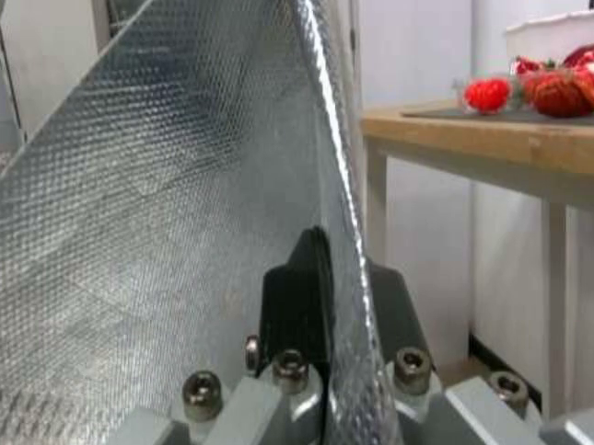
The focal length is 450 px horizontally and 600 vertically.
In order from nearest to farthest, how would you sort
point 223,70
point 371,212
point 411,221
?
point 223,70, point 371,212, point 411,221

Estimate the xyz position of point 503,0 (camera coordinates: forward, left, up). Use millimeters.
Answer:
(1314, -599, 484)

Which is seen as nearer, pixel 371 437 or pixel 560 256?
pixel 371 437

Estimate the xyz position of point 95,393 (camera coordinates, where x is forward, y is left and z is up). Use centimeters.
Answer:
(17.1, 7.9, -5.0)

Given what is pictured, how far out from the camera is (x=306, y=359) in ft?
0.326

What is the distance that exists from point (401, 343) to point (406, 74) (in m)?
1.396

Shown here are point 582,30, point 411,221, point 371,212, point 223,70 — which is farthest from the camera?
point 411,221

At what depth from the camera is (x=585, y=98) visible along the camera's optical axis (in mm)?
379

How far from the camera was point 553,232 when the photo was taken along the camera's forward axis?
1079mm

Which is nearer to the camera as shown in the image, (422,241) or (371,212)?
(371,212)

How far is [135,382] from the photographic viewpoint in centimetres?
17.6

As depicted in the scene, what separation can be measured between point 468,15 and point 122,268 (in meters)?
1.481

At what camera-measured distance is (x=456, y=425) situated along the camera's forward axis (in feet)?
0.264

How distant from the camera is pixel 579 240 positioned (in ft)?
3.699

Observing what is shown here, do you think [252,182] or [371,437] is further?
[252,182]

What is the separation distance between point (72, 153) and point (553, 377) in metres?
1.272

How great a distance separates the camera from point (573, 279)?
1.156m

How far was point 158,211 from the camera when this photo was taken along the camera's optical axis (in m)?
0.172

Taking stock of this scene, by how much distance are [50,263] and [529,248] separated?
1.386m

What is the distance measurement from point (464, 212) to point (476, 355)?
396mm

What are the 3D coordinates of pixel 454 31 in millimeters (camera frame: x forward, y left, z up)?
(1422, -495, 450)

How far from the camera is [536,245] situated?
127.9 centimetres

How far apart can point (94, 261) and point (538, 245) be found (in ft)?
4.411
